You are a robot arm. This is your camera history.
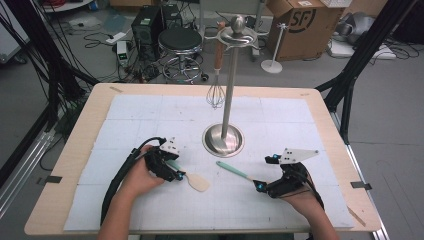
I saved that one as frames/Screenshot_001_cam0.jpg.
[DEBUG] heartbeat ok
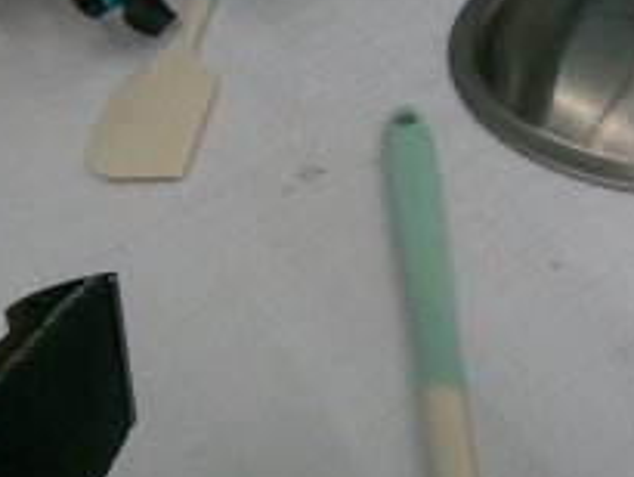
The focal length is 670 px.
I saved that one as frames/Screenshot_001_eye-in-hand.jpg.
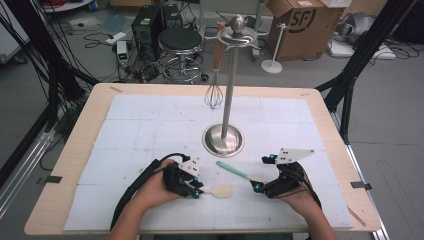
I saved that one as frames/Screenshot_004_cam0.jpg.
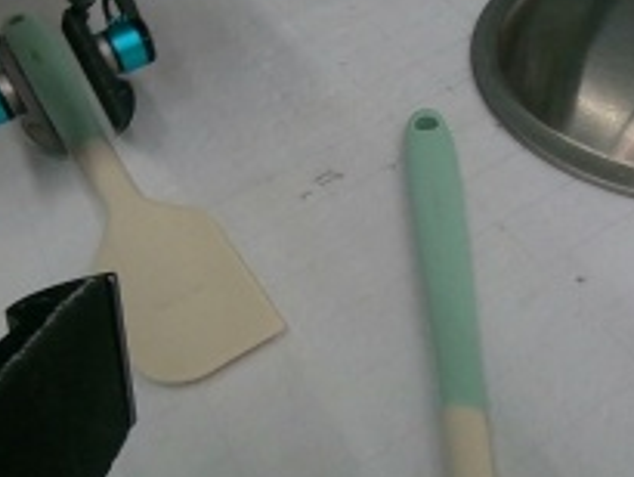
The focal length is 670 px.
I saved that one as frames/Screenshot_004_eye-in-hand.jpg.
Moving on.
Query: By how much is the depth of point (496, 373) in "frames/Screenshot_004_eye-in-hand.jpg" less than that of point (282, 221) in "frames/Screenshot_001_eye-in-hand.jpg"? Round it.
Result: 5 cm
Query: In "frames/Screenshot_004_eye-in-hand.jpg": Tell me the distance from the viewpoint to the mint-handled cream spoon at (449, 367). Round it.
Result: 16 cm
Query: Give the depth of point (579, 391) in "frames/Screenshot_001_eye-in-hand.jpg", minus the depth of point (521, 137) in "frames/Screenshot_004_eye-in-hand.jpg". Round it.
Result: -5 cm
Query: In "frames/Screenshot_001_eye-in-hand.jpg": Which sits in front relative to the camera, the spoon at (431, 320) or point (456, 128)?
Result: the spoon at (431, 320)
